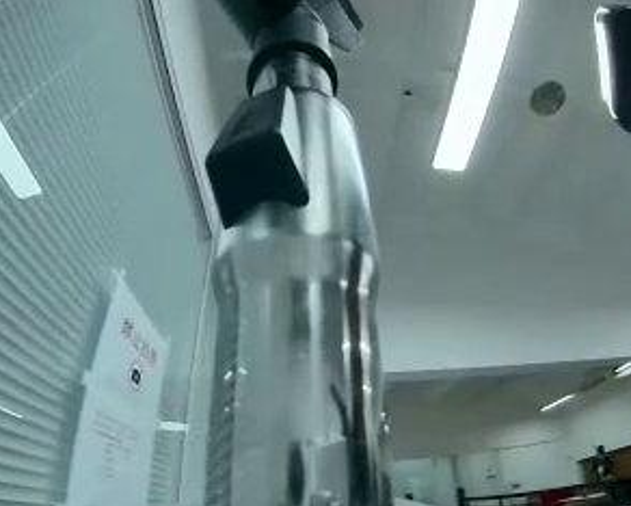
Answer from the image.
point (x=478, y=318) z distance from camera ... 2.64 m
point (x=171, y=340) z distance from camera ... 0.83 m
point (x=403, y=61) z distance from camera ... 2.10 m
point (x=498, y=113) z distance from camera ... 2.40 m
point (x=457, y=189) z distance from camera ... 2.95 m
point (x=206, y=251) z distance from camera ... 1.33 m
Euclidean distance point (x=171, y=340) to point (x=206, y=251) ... 0.56 m
